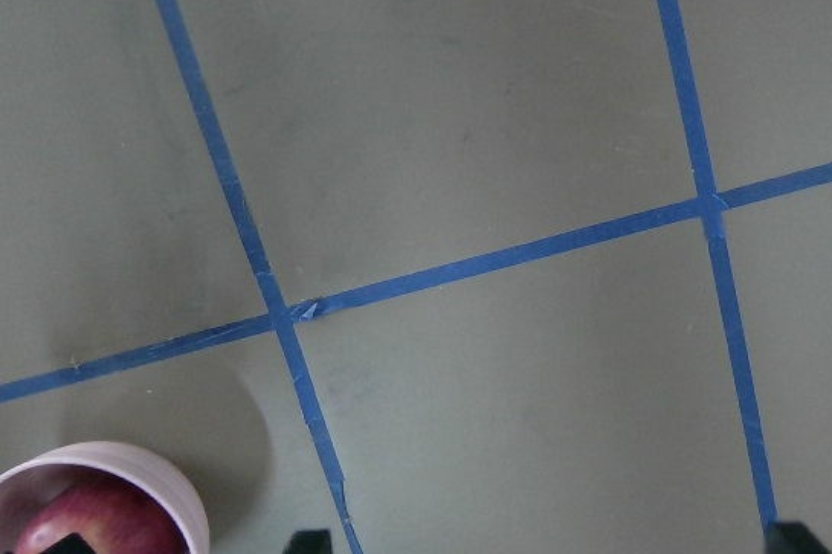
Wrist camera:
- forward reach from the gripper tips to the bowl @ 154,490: 184 millimeters
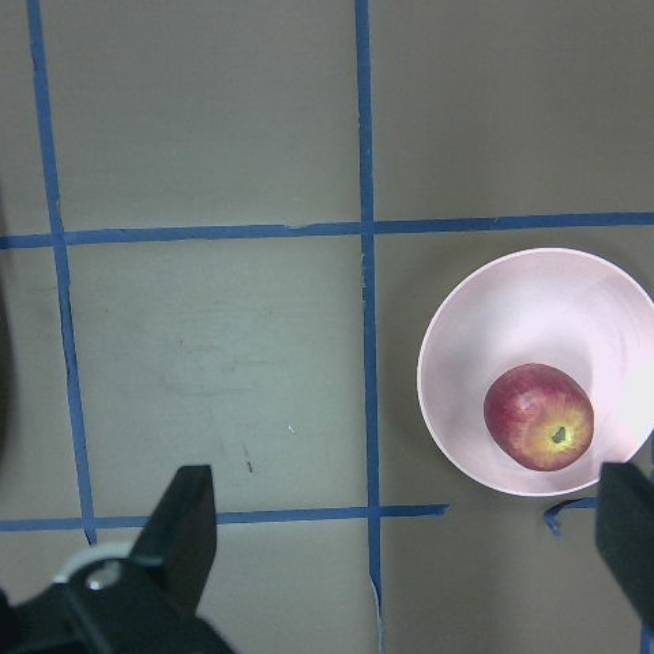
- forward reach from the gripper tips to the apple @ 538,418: 281 millimeters
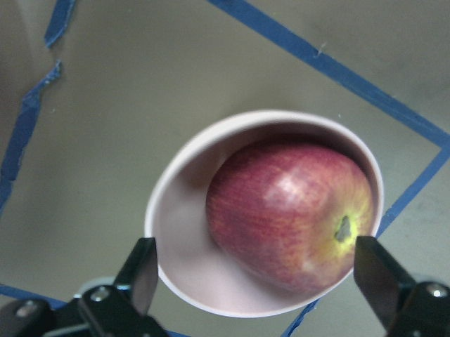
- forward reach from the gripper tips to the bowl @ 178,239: 32 millimeters
